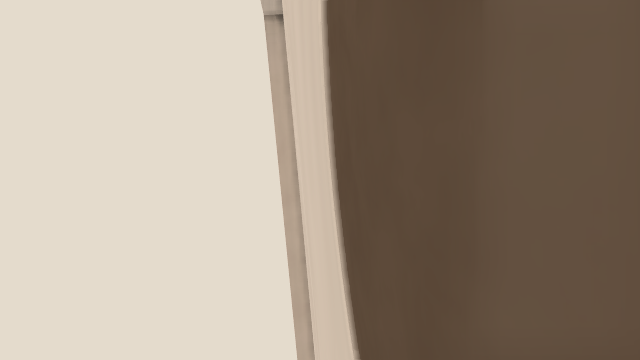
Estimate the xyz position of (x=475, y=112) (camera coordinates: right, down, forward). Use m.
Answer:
(0.130, -0.056, 0.246)

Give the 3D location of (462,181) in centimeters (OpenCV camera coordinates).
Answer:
(13.3, 0.1, 27.5)

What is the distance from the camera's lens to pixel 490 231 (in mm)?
241

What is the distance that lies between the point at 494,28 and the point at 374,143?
354 mm

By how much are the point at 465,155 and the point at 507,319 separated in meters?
0.137

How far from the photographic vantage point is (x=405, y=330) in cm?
48.3

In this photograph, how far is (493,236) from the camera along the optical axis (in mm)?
237

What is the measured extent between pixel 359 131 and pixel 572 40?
20.90 inches

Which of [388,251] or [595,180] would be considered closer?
[595,180]

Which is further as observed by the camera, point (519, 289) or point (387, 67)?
point (387, 67)

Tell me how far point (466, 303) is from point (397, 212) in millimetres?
194

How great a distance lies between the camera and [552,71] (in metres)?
0.171

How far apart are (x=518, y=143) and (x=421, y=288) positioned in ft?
0.856

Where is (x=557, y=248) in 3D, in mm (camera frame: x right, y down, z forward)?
(144, 41, 178)

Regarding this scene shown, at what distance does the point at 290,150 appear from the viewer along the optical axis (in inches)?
62.17

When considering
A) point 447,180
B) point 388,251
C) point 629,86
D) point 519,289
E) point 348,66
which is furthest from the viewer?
point 348,66

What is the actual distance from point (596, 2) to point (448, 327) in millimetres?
314

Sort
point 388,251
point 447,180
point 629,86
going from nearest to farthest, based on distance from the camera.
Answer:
point 629,86 → point 447,180 → point 388,251

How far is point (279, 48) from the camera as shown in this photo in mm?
1535

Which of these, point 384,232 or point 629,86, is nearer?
point 629,86

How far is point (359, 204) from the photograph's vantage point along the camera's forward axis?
0.763 m

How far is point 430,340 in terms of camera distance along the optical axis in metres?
0.384

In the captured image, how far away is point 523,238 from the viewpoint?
0.673ft
